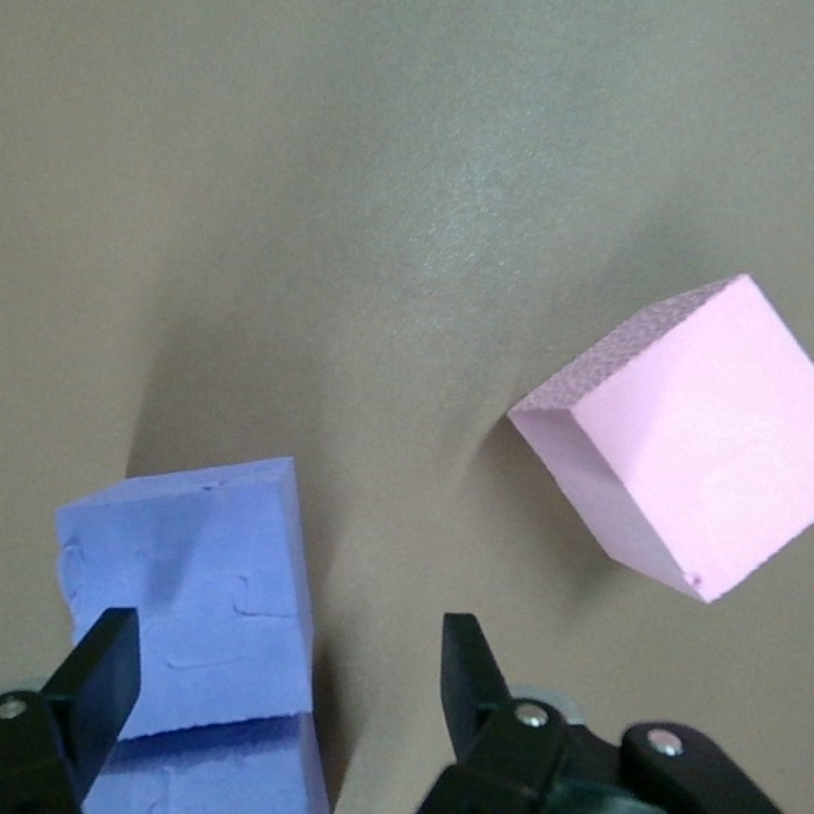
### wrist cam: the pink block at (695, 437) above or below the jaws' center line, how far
5.3 centimeters up.

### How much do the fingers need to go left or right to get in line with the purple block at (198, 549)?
2.4 centimeters to the left.

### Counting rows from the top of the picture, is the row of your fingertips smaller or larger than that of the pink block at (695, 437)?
Larger.

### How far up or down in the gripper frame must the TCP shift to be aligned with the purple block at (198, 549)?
2.5 centimeters up.

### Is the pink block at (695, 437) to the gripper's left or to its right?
Right.

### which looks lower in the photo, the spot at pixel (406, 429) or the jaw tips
The jaw tips.

